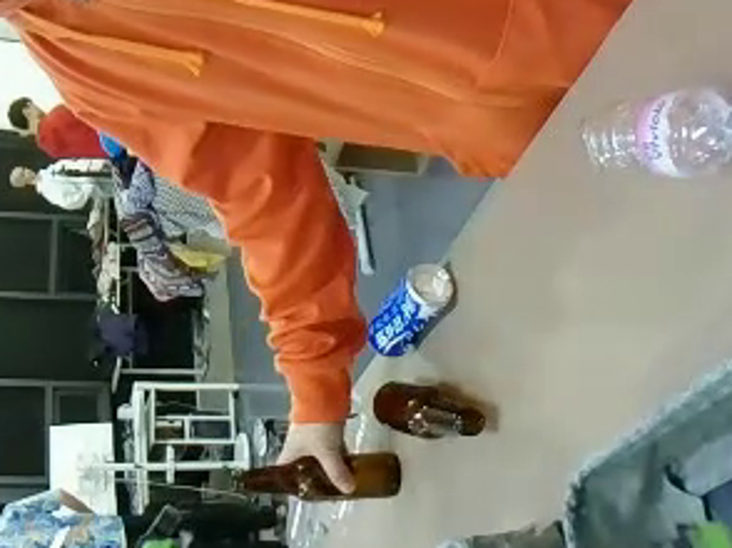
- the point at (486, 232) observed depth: 83 centimeters
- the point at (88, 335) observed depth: 718 centimeters
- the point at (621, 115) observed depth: 60 centimeters
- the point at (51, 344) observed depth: 701 centimeters
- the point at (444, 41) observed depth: 64 centimeters
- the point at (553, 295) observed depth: 71 centimeters
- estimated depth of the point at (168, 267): 313 centimeters
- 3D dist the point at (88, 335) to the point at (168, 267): 439 centimeters
